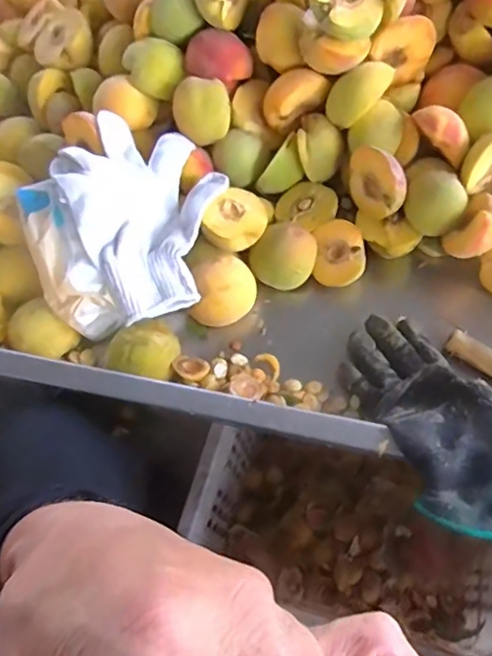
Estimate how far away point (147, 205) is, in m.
0.446
